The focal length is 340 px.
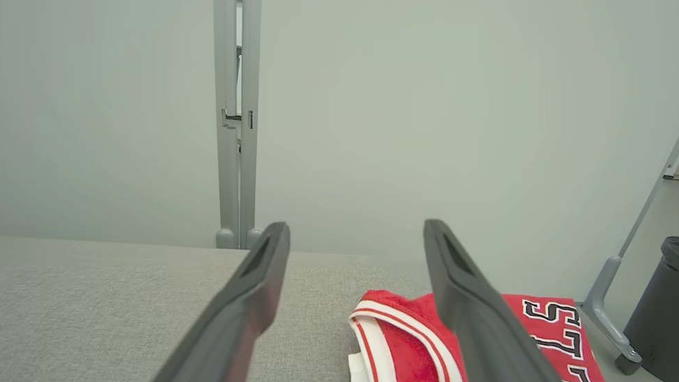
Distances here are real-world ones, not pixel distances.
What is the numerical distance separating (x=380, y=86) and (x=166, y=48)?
40.0 cm

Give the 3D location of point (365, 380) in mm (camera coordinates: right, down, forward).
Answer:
(21, 153, 267)

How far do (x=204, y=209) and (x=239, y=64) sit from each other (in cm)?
31.1

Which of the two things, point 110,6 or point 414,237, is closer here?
point 110,6

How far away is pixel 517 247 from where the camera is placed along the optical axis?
2.799 ft

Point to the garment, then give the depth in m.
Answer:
(415, 377), 0.256 m

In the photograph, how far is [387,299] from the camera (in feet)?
1.025

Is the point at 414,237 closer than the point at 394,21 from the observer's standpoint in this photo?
No

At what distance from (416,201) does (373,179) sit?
11.6 centimetres

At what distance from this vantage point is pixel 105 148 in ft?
2.206

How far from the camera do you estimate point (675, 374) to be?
80.3cm

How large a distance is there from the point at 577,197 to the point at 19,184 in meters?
1.237

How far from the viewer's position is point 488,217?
81.3 centimetres

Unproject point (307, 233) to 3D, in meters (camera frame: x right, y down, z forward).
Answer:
(-0.074, 0.100, 0.788)

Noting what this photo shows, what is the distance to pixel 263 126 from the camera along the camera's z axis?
2.270ft

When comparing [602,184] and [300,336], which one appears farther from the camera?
[602,184]

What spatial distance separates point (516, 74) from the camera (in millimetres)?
693

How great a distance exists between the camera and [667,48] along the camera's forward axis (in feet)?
2.270
